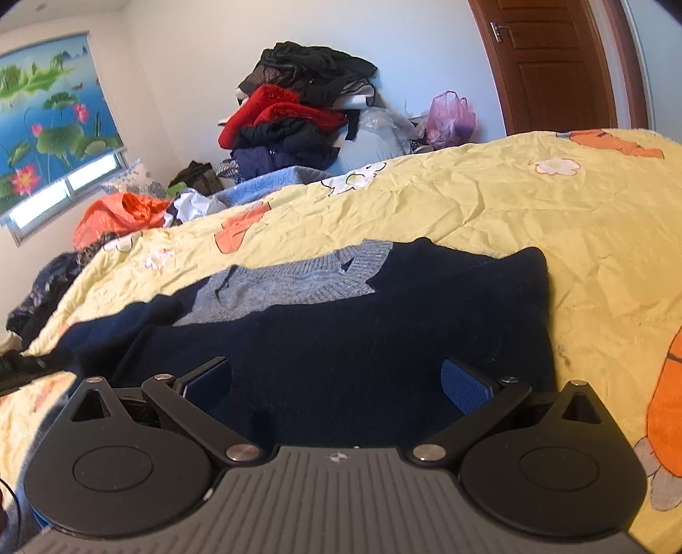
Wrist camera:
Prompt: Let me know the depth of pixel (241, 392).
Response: Roughly 16.8 centimetres from the viewpoint.

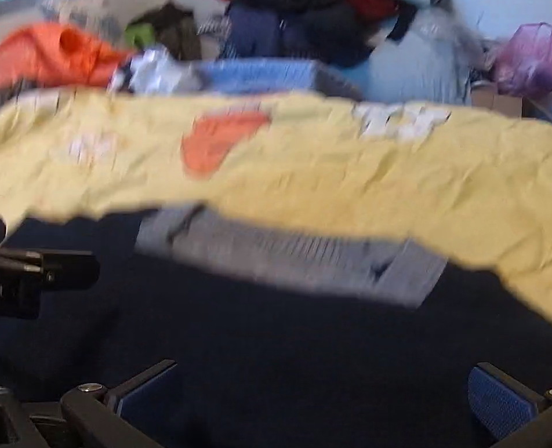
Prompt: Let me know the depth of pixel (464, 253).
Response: Roughly 24.3 centimetres from the viewpoint.

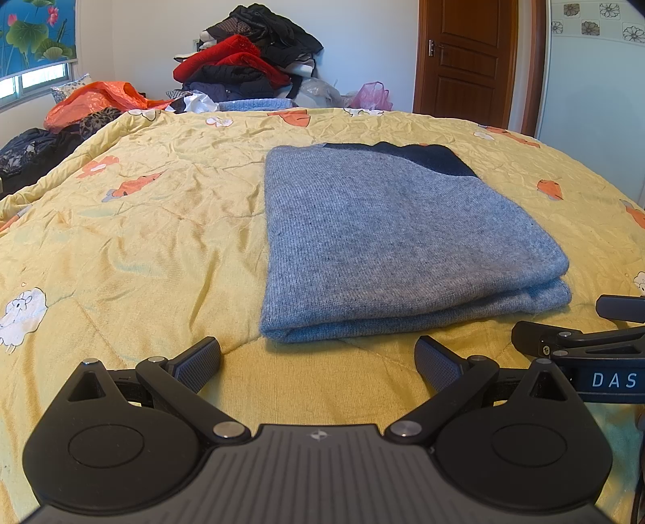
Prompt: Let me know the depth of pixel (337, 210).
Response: Roughly 18.6 centimetres from the viewpoint.

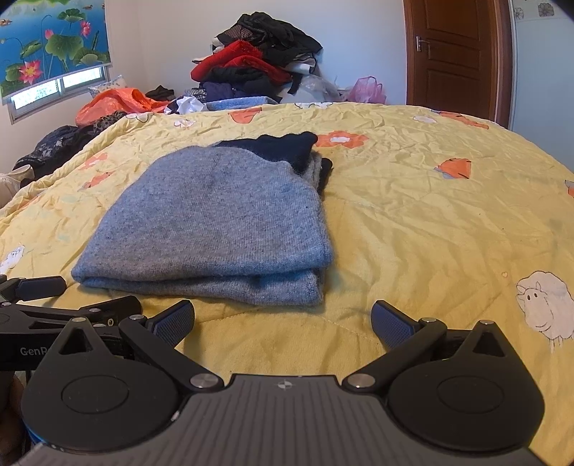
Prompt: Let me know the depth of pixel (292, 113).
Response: Roughly 56.8 centimetres from the viewpoint.

